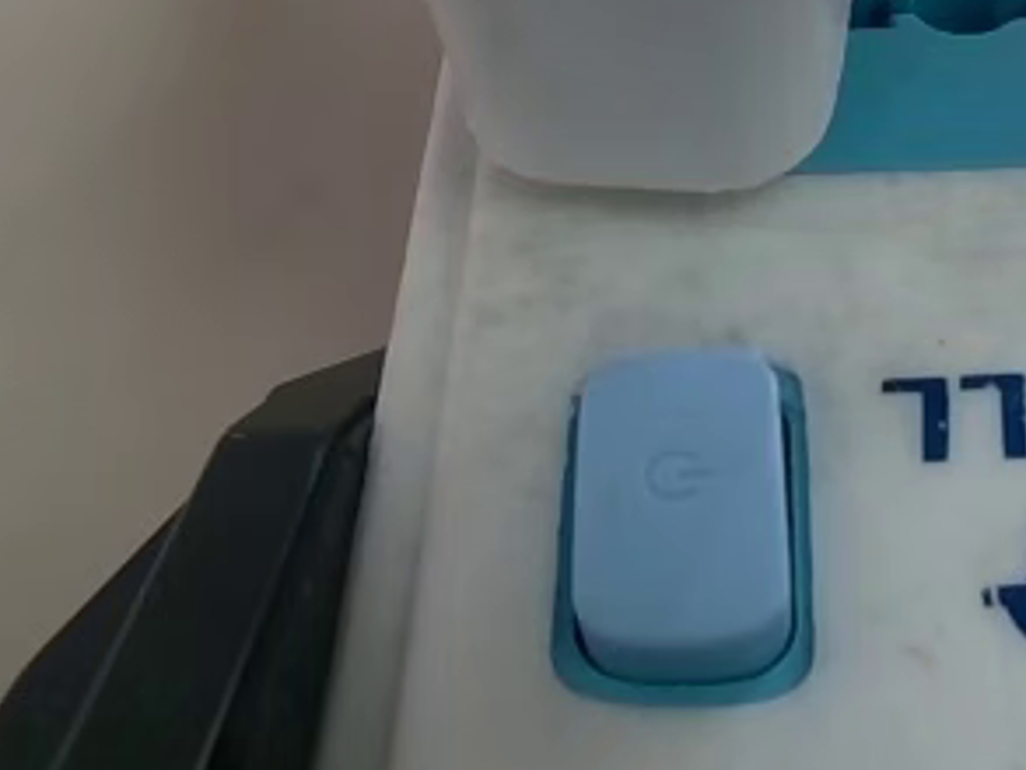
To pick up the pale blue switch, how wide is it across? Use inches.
approximately 0.4 inches
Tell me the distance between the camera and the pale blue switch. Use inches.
approximately 2.8 inches
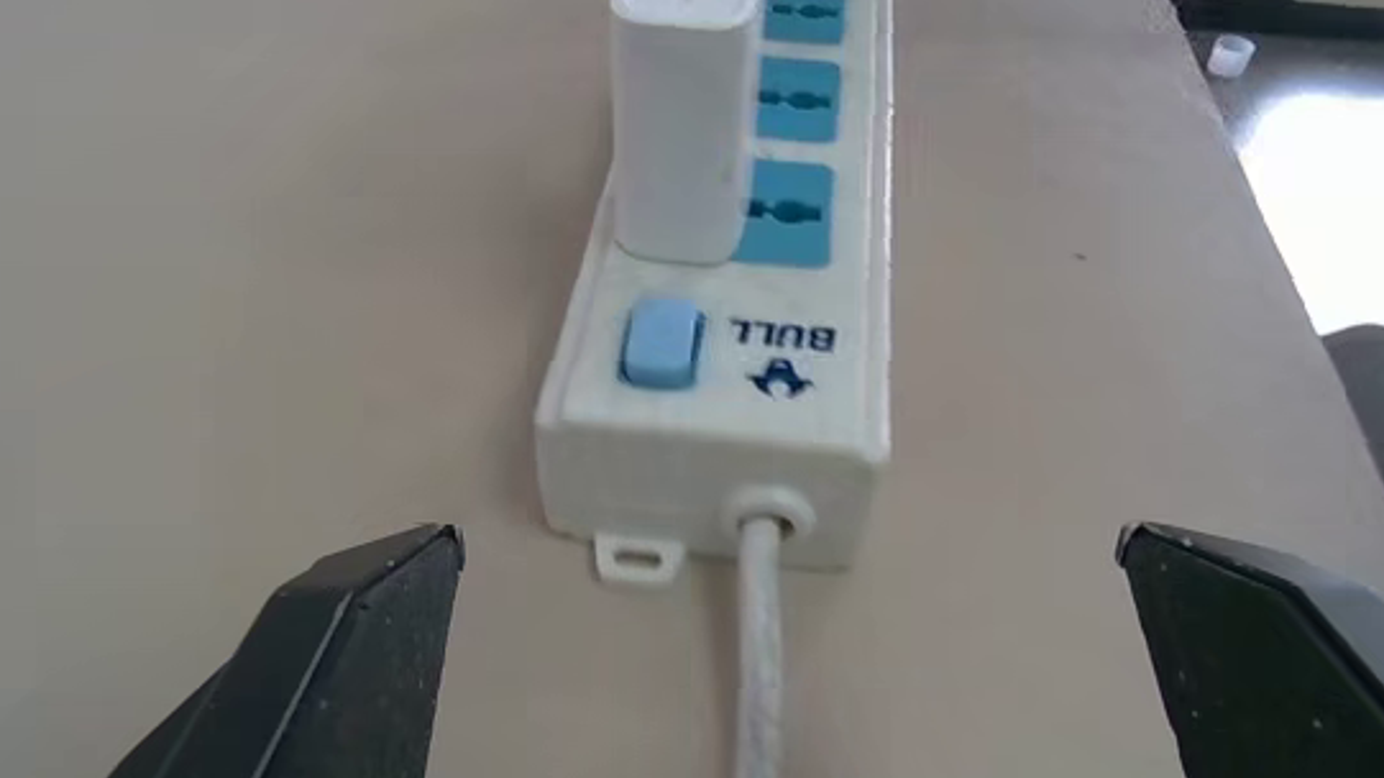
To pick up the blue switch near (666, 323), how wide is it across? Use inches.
approximately 0.5 inches
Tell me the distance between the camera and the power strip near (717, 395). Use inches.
approximately 6.3 inches
